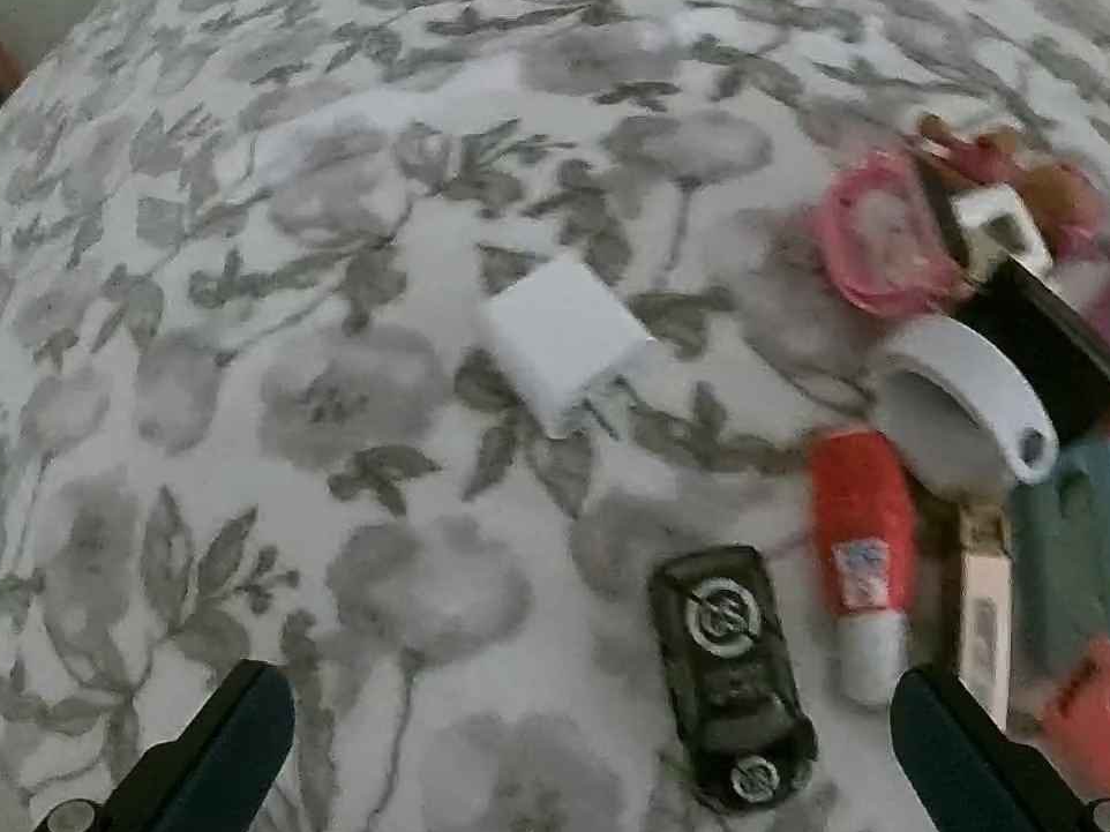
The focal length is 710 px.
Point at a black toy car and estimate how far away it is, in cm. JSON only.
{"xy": [741, 721], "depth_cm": 16.5}
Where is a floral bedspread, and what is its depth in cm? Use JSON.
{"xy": [164, 404], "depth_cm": 24.2}
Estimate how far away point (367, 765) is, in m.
0.185
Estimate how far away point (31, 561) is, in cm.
21.9
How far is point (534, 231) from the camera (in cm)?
25.9
